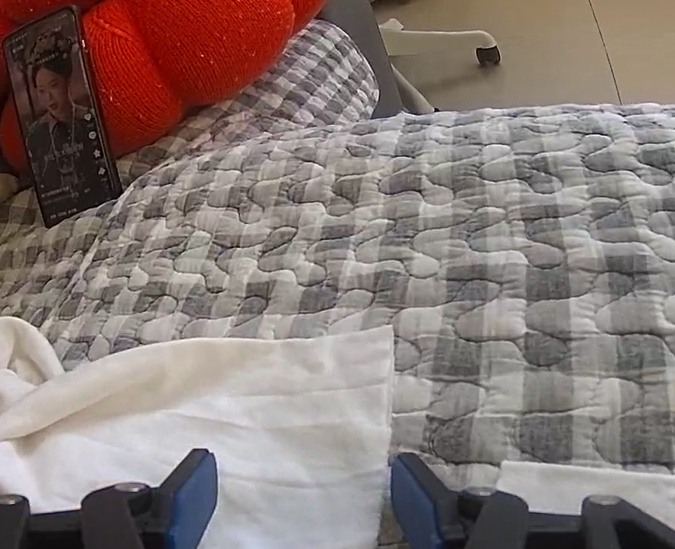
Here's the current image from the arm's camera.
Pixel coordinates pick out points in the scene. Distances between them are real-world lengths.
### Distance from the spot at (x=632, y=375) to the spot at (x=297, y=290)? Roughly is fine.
144 millimetres

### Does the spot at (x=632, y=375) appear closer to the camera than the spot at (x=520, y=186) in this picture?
yes

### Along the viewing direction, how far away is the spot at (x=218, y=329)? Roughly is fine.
251 millimetres

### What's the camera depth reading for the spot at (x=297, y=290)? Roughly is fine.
249 millimetres

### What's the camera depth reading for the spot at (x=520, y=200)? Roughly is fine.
241 millimetres

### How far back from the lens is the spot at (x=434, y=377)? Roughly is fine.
191 millimetres

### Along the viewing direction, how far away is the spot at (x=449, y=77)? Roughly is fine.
1247 millimetres

